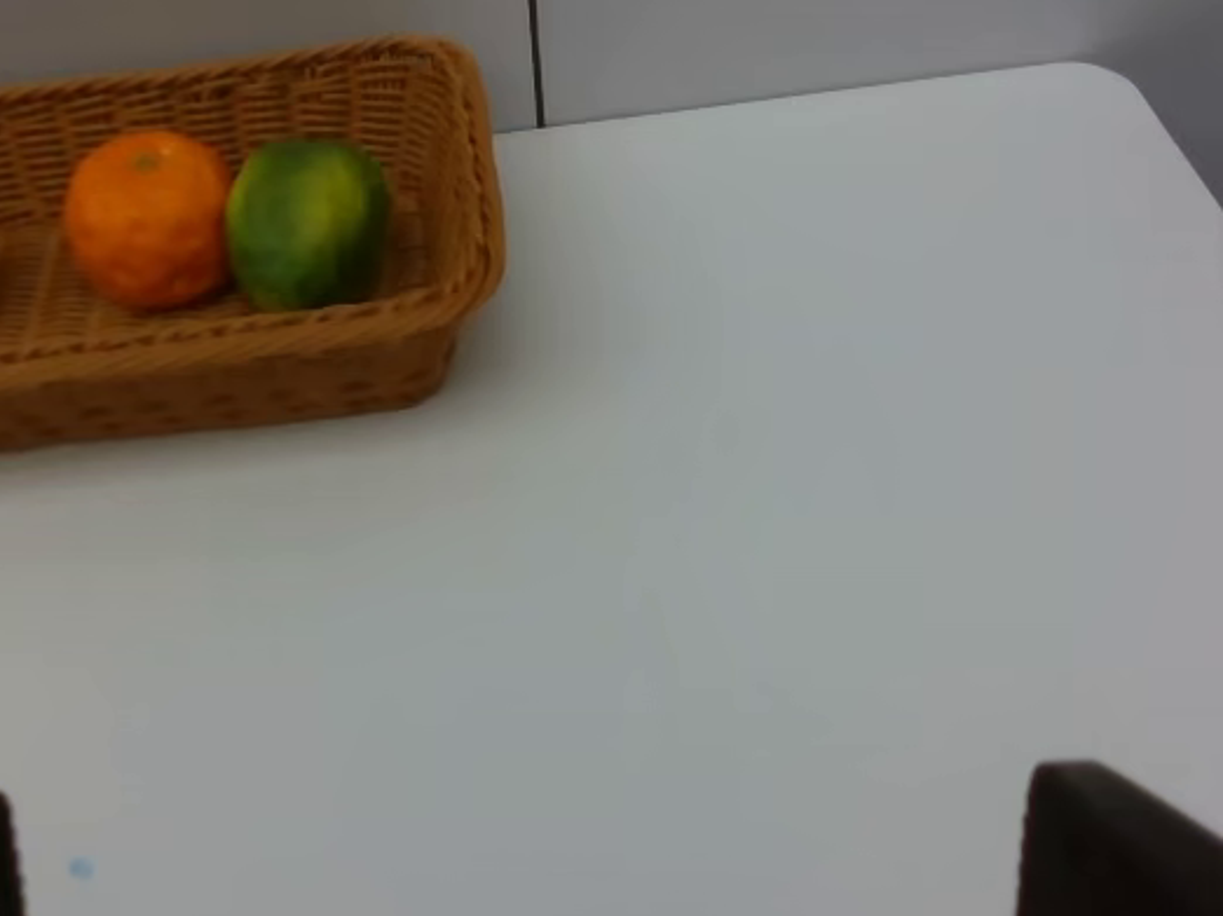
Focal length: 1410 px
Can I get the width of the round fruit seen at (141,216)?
6.4 cm
